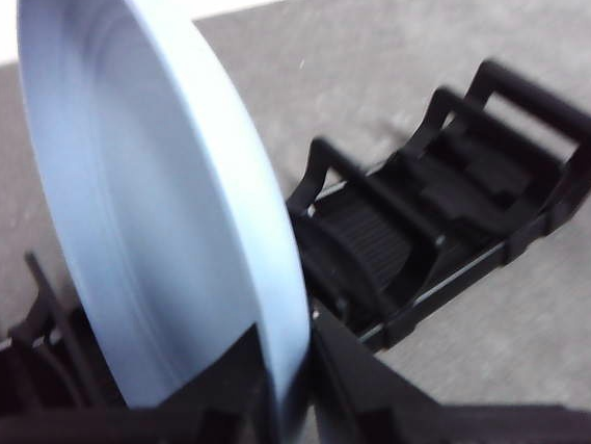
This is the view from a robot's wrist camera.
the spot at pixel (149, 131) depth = 0.166 m.
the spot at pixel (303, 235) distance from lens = 0.303 m.
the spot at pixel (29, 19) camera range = 0.169 m.
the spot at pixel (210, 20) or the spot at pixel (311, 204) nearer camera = The spot at pixel (311, 204).
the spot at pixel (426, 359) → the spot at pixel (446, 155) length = 0.173 m.
